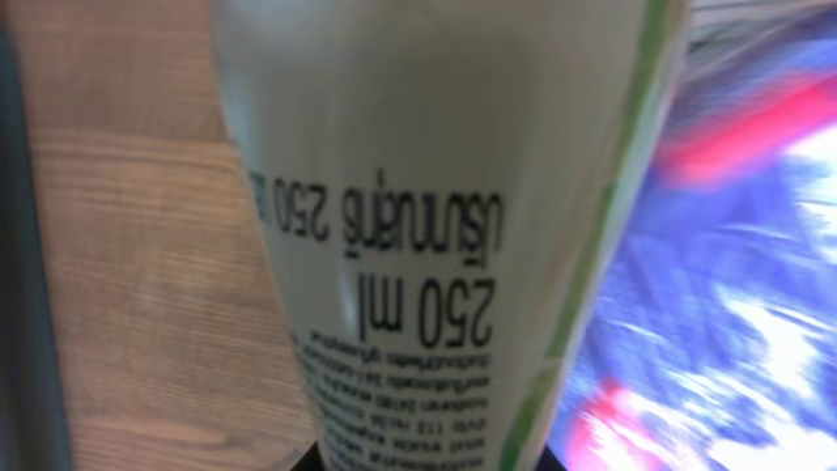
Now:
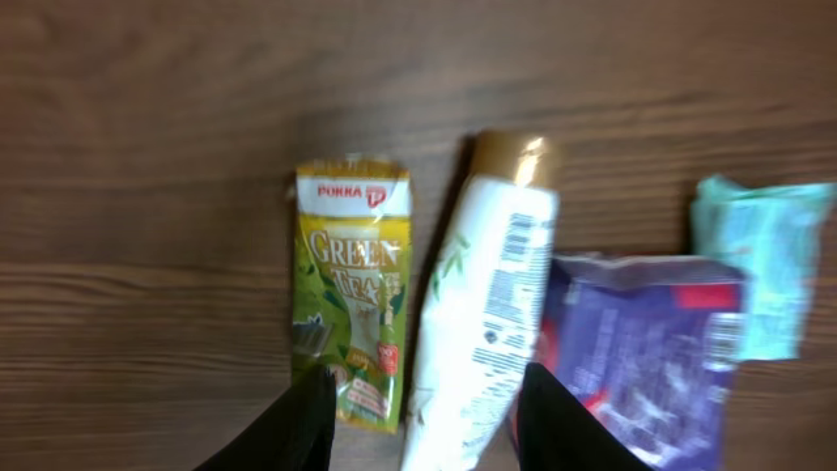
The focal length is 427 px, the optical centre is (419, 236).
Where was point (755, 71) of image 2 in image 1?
out of view
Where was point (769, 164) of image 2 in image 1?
out of view
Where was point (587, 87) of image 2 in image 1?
out of view
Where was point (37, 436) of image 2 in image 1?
[211, 335]
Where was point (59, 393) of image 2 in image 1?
[227, 295]
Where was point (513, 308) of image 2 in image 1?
out of view
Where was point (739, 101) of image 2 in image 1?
out of view
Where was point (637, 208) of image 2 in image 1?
out of view
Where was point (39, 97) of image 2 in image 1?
out of view
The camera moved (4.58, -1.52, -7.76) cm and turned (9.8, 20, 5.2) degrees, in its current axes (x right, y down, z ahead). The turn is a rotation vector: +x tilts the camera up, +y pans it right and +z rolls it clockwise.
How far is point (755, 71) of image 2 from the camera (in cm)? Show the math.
Match in image 1: out of view, so can't triangulate
Depth by eye ≈ 27.6 cm
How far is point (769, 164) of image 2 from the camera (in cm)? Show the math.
Match in image 1: out of view, so can't triangulate
Depth by eye ≈ 28.8 cm
